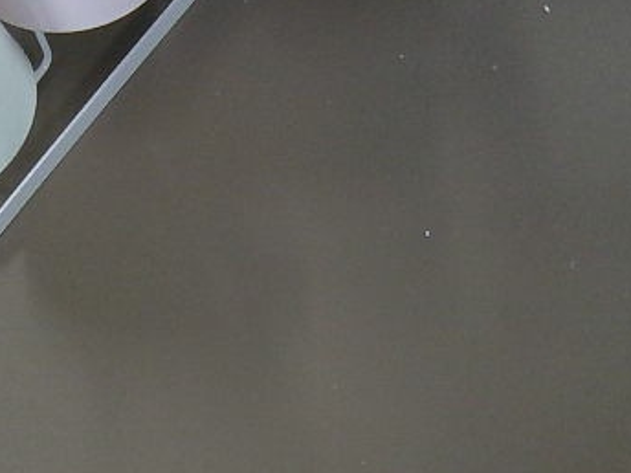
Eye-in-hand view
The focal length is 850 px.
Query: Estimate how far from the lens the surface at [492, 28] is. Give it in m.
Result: About 0.384 m from the camera.
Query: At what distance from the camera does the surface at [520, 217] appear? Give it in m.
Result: Somewhere near 0.366 m.
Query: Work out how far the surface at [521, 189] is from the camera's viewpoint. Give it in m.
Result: Looks like 0.368 m.
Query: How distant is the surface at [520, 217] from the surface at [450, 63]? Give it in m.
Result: Close to 0.073 m.
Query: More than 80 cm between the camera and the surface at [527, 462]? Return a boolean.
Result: False
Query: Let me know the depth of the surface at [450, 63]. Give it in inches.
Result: 15.0 in.
